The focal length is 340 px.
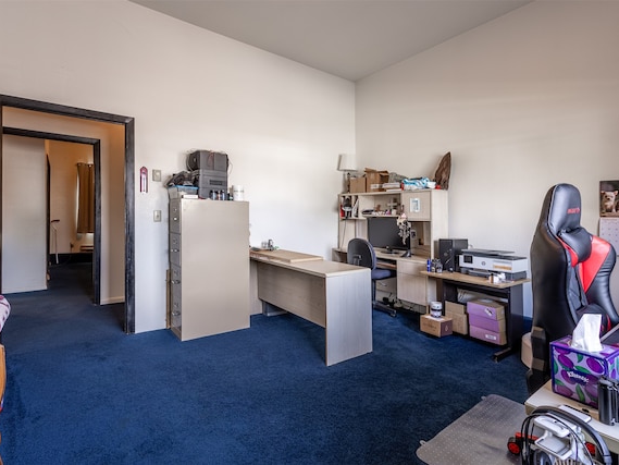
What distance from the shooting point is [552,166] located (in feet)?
10.6

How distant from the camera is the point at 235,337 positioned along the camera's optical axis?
3436 millimetres

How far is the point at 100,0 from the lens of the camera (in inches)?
126

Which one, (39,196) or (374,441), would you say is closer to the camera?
(374,441)

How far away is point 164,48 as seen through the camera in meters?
3.57

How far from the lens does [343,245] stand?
202 inches

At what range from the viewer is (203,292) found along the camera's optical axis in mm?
3403

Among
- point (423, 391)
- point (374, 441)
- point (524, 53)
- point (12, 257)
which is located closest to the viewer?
point (374, 441)

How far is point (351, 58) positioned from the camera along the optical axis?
14.8 ft

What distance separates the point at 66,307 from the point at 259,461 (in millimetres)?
3996

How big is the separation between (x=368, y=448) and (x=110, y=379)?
1.92 metres

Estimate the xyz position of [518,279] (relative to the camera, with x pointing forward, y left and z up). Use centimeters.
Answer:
(311, -187, -42)

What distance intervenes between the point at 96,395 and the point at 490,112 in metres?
4.33

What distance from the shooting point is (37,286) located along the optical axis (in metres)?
5.38

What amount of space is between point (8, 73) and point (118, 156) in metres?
1.86

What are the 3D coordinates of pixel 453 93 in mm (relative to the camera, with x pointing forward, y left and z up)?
(4010, -1664, 1615)

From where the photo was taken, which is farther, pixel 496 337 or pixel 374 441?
pixel 496 337

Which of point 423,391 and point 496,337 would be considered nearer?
point 423,391

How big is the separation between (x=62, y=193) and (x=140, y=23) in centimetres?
612

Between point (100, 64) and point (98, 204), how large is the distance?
2.02 m

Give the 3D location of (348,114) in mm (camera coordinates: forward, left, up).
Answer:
(5223, -592, 1784)

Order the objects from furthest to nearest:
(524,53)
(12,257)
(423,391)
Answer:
1. (12,257)
2. (524,53)
3. (423,391)

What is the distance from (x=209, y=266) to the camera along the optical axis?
135 inches
